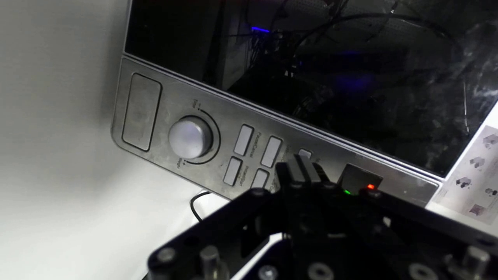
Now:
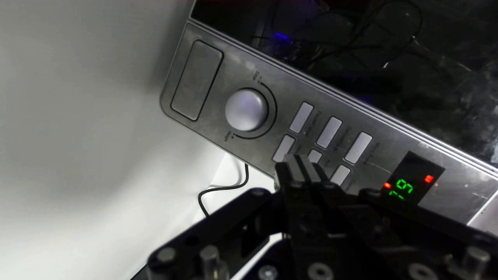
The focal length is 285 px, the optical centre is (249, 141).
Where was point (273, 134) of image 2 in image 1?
[220, 158]
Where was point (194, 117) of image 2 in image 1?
[146, 147]
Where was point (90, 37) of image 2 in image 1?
[16, 95]
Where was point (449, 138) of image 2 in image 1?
[383, 148]
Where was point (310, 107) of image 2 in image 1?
[250, 129]
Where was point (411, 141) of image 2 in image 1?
[348, 153]
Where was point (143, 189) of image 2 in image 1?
[122, 212]
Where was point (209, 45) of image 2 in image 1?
[147, 77]
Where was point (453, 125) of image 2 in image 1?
[384, 135]
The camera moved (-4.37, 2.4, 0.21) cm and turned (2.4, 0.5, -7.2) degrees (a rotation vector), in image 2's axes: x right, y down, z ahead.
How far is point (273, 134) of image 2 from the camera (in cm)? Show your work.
Same point in image 1: (220, 158)
Lens distortion: small
Corrected for the turn = (220, 158) rotated by (-2.4, -0.5, 7.2) degrees = (215, 166)
Disparity in x = 215 - 273 = -58 px
Pixels from centre = 215 - 249 = -34 px
Depth = (focal length * move right - pixels from centre * move ahead) / disparity = (285 * (-4.37) - (-34) * 0.21) / (-58) = (-1245.45 - (-7.14)) / (-58) = -1238.31 / (-58) = 21.4 cm
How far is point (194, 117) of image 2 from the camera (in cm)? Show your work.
Same point in image 1: (146, 147)
Lens distortion: small
Corrected for the turn = (146, 147) rotated by (-2.4, -0.5, 7.2) degrees = (142, 146)
Disparity in x = 142 - 194 = -52 px
Pixels from centre = 142 - 249 = -107 px
Depth = (focal length * move right - pixels from centre * move ahead) / disparity = (285 * (-4.37) - (-107) * 0.21) / (-52) = (-1245.45 - (-22.47)) / (-52) = -1222.98 / (-52) = 23.5 cm
